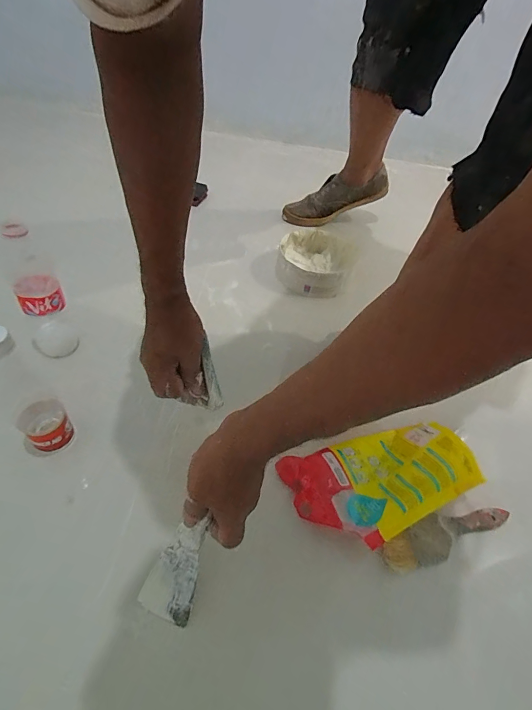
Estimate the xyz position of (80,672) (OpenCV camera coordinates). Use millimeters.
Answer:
(-190, 325, 377)

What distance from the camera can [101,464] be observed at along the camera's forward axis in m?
0.52

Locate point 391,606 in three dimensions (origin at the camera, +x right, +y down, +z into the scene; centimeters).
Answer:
(14.9, 29.8, 43.6)

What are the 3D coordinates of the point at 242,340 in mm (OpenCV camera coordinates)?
(-45, -29, 708)

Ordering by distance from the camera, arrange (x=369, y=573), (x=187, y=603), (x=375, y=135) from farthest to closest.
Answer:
1. (x=375, y=135)
2. (x=369, y=573)
3. (x=187, y=603)

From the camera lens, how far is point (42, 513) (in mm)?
457

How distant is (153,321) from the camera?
0.43 metres

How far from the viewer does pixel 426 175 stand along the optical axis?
3.407 feet

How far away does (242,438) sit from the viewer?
12.51 inches

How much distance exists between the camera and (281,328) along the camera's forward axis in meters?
0.74

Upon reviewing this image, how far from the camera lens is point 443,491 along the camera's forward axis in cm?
48.8

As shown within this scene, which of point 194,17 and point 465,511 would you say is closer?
point 194,17

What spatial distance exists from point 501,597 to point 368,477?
1669 millimetres

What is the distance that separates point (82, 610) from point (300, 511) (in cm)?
27.5

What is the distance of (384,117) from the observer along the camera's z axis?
0.76m

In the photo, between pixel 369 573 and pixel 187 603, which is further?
pixel 369 573

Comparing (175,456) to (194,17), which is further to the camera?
(175,456)

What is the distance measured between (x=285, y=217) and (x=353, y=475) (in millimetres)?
762

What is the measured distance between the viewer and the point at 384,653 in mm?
408

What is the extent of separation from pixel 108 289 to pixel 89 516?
411 millimetres

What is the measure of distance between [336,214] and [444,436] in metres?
0.70

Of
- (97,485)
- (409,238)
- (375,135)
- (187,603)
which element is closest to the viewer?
(187,603)

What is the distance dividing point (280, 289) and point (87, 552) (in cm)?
59.1
